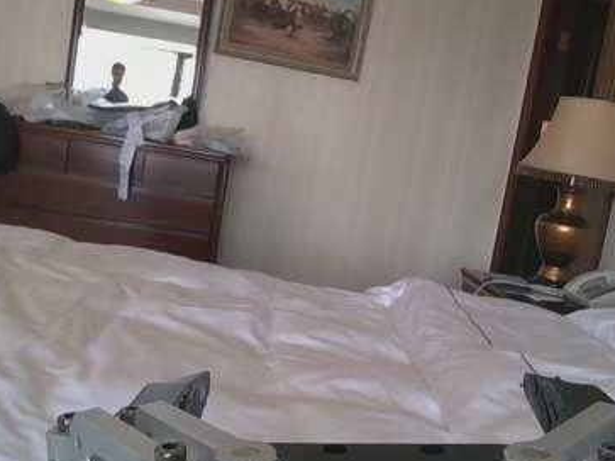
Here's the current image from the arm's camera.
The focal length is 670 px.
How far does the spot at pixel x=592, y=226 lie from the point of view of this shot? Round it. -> 105 in.
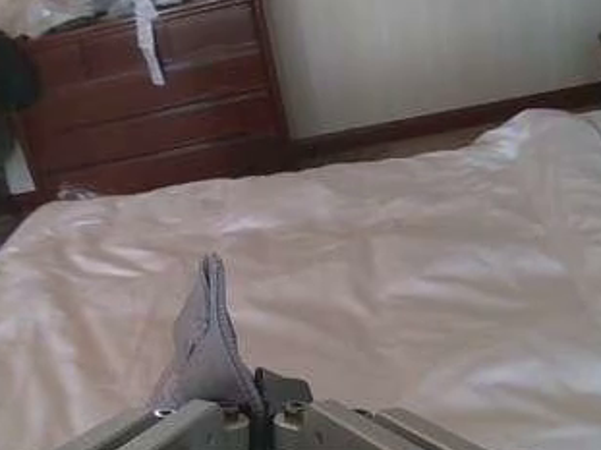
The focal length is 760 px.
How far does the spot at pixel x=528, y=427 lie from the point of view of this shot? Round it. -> 33 in.
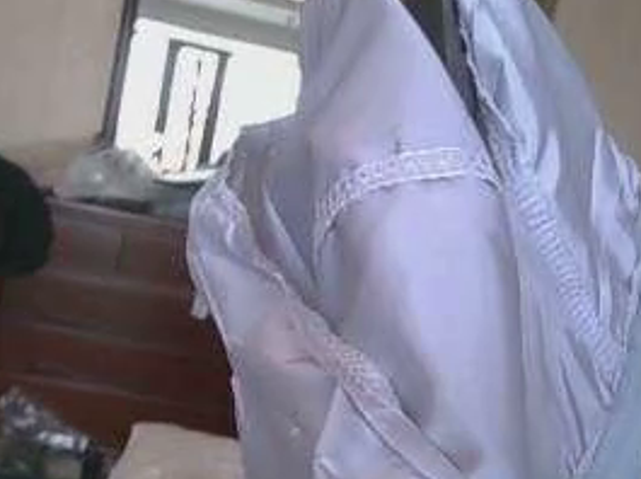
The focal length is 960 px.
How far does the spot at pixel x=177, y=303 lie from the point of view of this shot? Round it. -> 126 in.
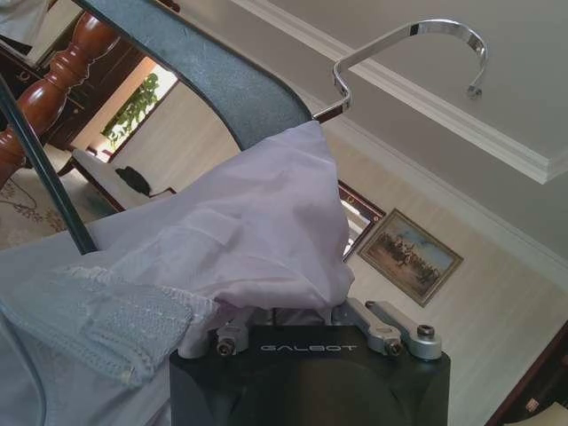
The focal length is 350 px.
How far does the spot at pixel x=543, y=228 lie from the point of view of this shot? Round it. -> 116 in.
